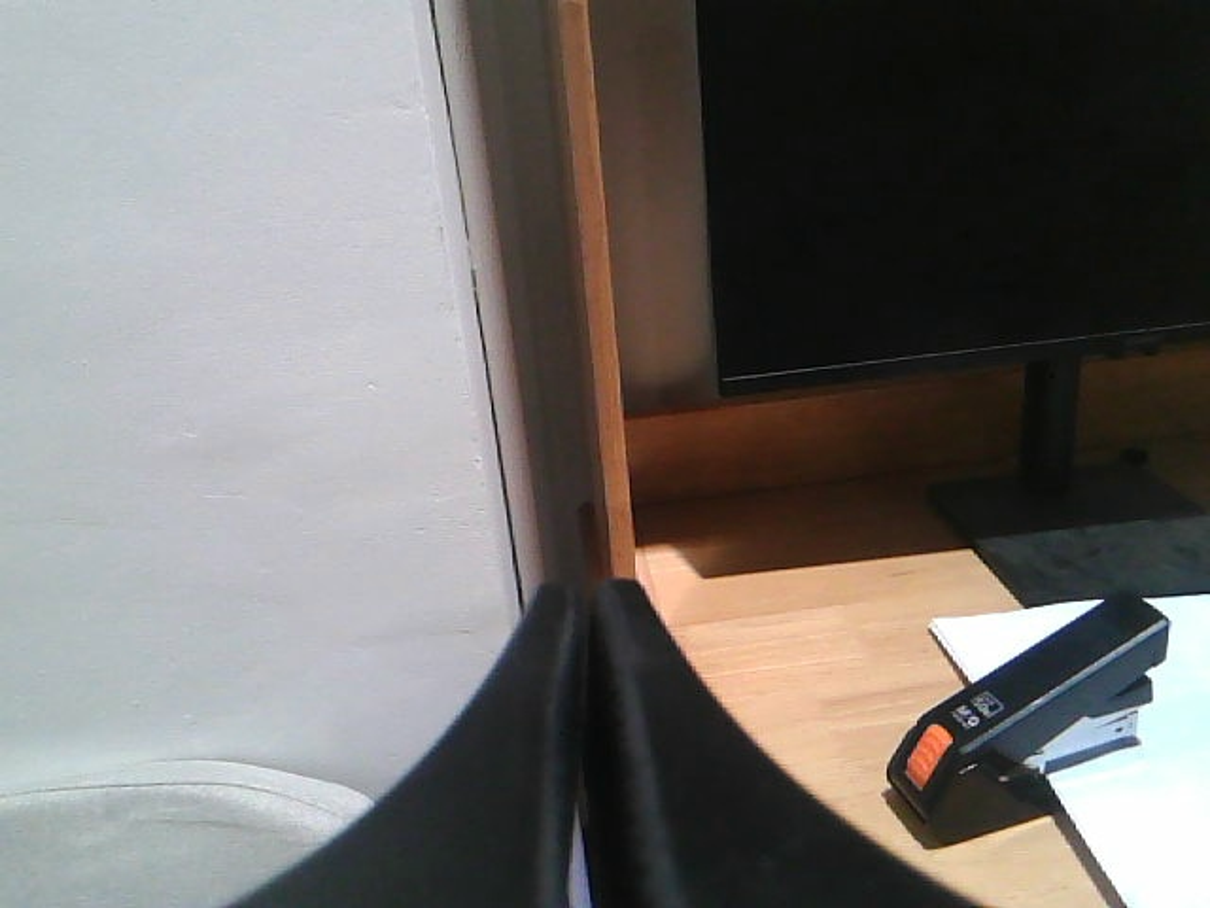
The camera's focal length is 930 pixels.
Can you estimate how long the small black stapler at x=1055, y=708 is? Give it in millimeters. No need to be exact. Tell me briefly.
139 mm, roughly.

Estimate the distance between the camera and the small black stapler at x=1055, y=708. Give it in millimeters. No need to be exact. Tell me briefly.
Estimated at 433 mm.

